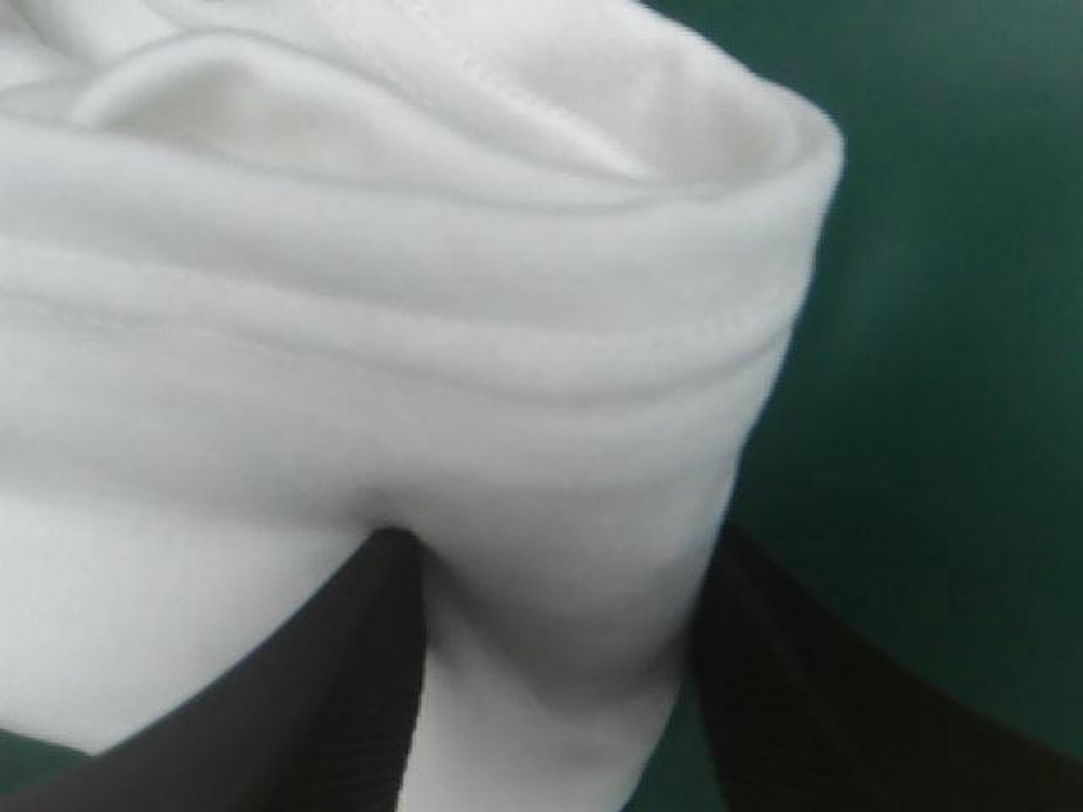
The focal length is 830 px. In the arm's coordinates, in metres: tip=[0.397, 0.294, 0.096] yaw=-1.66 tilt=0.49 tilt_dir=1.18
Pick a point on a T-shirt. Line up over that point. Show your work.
T-shirt: pixel (423, 339)
Spot straight below the gripper: (549, 586)
Gap right in the image ≈ -0.012 m
Gap up in the image ≈ 0.037 m
Image right, in the arm's axes = (cos(yaw), sin(yaw)) = (cos(-1.66), sin(-1.66)) = (-0.089, -0.996)
Image up, in the arm's axes = (-sin(yaw), cos(yaw)) = (0.996, -0.089)
Move = gap right × image right + gap up × image up = -0.012 × (-0.089, -0.996) + 0.037 × (0.996, -0.089) = (0.038, 0.009) m
Goal = tip + move = (0.397, 0.294) + (0.038, 0.009) = (0.435, 0.303) m
Distance to move = √(0.038² + 0.009²) = 0.039 m
Already lined up (within 0.02 m)? 0.039 ≥ 0.02, so no
